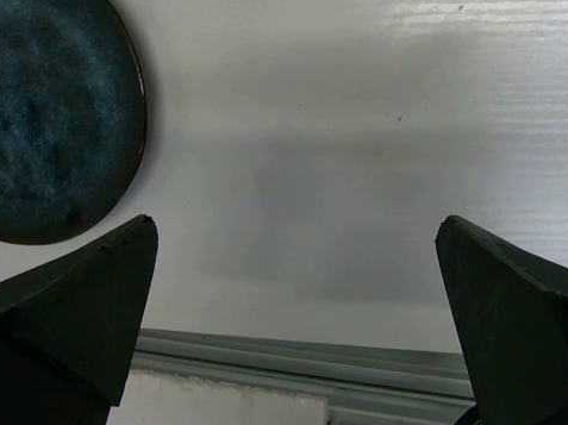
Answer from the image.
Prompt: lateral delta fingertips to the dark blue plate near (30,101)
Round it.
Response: Taken left-right from the claw, the dark blue plate near (30,101) is located 15 cm to the left.

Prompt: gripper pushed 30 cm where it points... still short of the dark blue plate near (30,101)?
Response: No

